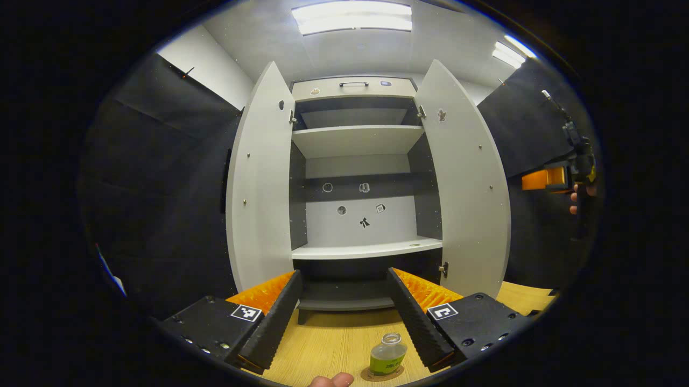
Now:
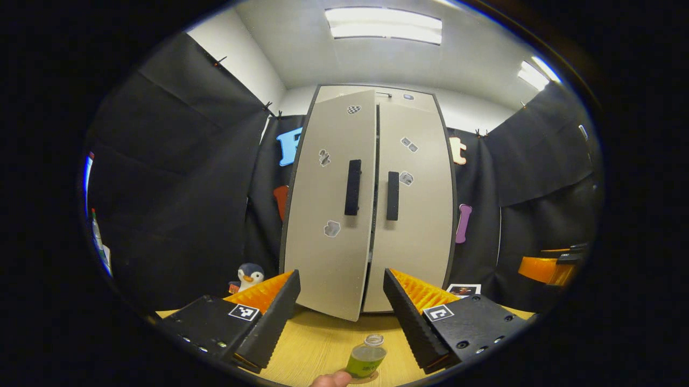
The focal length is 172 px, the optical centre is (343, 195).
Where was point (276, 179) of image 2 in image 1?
hidden
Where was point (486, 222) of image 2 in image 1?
hidden
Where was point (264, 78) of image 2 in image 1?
[235, 83]
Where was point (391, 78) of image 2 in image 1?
[365, 68]
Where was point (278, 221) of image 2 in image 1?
hidden
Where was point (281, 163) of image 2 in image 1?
hidden
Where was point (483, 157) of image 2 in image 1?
hidden
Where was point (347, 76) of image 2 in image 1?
[319, 71]
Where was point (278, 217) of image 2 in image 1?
hidden
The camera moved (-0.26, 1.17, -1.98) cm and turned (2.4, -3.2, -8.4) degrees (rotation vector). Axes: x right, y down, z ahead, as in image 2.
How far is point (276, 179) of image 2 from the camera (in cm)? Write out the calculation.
Same point in image 1: hidden, so can't triangulate
Depth by eye ≈ 114.5 cm
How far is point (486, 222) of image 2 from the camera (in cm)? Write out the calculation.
Same point in image 1: hidden, so can't triangulate
Depth by eye ≈ 65.7 cm
